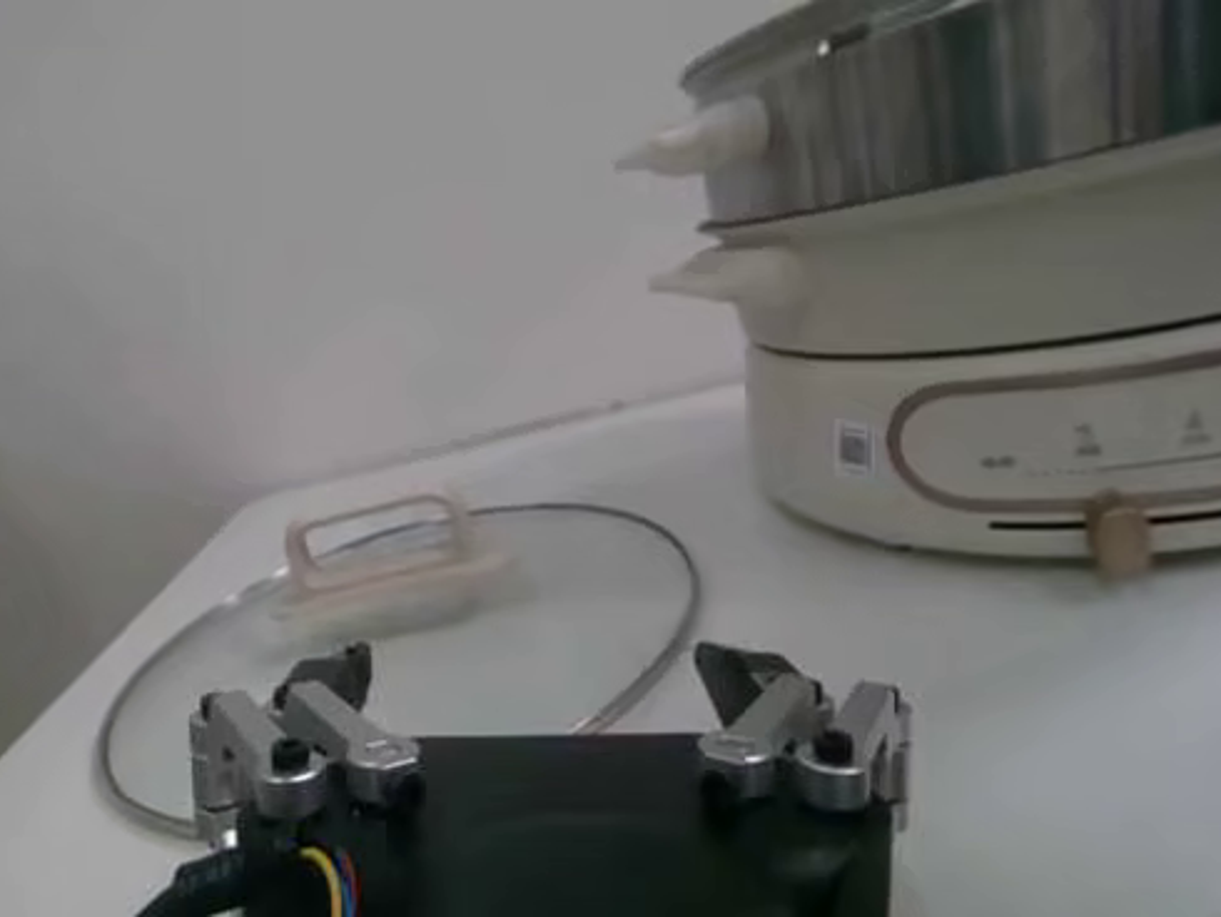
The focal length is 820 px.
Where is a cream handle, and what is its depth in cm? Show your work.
Position in the image: (312, 576)
Endpoints: (286, 563), (471, 522)
Size in pixels = √((471 - 286)² + (563 - 522)²) = 189 px
True size ≈ 9.4 cm
Depth = focal length × true size / size in pixels = 820 × 9.4 / 189 = 40.8 cm
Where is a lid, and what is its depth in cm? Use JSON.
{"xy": [527, 654], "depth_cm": 35.4}
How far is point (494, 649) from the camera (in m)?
0.366
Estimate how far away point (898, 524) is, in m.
0.337
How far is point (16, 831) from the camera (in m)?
0.320
